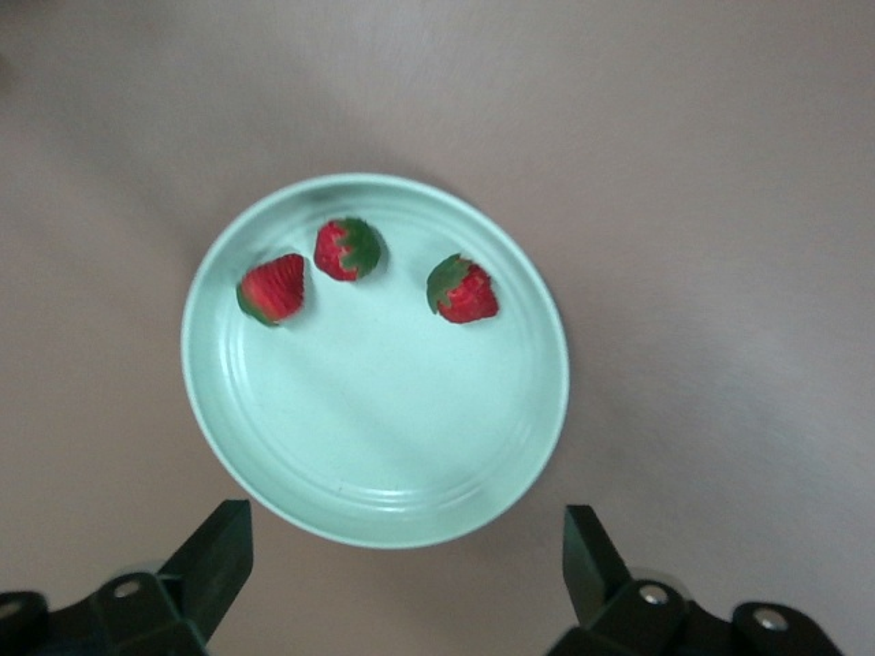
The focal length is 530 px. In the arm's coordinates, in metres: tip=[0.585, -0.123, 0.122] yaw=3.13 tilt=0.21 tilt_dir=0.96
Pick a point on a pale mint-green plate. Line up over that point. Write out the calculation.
Pale mint-green plate: at (384, 424)
Going straight down, the gripper lands at: (449, 388)
Error right in the image ≈ -0.037 m
Error up in the image ≈ -0.022 m
Image right, in the arm's axes = (cos(yaw), sin(yaw)) = (cos(3.13), sin(3.13)) = (-1.000, 0.012)
Image up, in the arm's axes = (-sin(yaw), cos(yaw)) = (-0.012, -1.000)
Move = error right · image right + error up · image up = -0.037 · (-1.000, 0.012) + (-0.022) · (-0.012, -1.000) = (0.037, 0.022) m
Target = tip + move = (0.585, -0.123) + (0.037, 0.022) = (0.622, -0.101) m
Distance to move = √(0.037² + 0.022²) = 0.043 m
Lined up before the move (within 0.02 m)? 0.043 ≥ 0.02, so no
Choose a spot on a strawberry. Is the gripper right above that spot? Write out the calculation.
Strawberry: at (460, 294)
Going straight down, the gripper lands at: (449, 388)
Error right in the image ≈ 0.008 m
Error up in the image ≈ 0.057 m
Image right, in the arm's axes = (cos(yaw), sin(yaw)) = (cos(3.13), sin(3.13)) = (-1.000, 0.012)
Image up, in the arm's axes = (-sin(yaw), cos(yaw)) = (-0.012, -1.000)
Move = error right · image right + error up · image up = 0.008 · (-1.000, 0.012) + 0.057 · (-0.012, -1.000) = (-0.009, -0.057) m
Target = tip + move = (0.585, -0.123) + (-0.009, -0.057) = (0.576, -0.180) m
Distance to move = √((-0.009)² + (-0.057)²) = 0.058 m
Lined up (within 0.02 m)? 0.058 ≥ 0.02, so no
